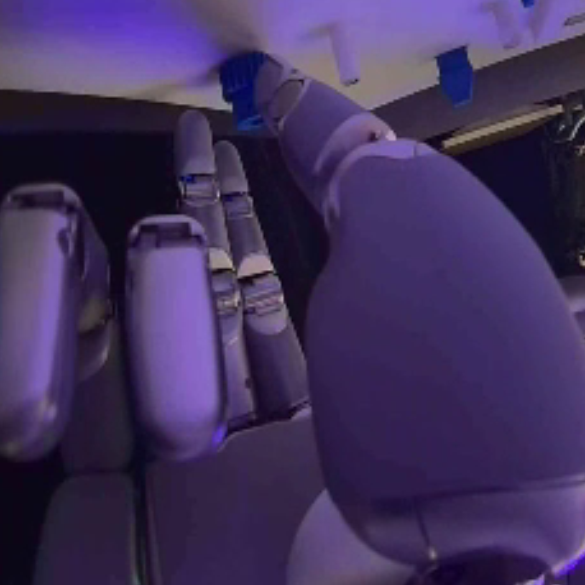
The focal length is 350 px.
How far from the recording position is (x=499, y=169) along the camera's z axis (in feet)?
6.382

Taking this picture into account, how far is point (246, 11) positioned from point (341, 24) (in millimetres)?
41

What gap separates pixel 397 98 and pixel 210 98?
158mm

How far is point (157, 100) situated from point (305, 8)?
0.240ft

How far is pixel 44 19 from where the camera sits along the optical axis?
0.061 m

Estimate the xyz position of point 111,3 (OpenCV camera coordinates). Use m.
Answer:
(-0.048, -0.056, 0.067)

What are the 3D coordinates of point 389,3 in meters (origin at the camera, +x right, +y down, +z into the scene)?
(0.035, -0.083, 0.102)

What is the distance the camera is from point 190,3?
78mm

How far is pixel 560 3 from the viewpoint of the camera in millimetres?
97

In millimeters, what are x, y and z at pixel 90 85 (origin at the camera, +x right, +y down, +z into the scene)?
(-74, -55, 101)

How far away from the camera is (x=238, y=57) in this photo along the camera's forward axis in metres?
0.115

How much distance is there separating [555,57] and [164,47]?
0.315 metres

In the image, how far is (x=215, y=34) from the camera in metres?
0.097

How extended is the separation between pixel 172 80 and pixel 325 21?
0.062 m

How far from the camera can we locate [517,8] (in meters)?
0.114

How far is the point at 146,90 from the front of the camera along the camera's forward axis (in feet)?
0.394

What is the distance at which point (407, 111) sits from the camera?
315 millimetres
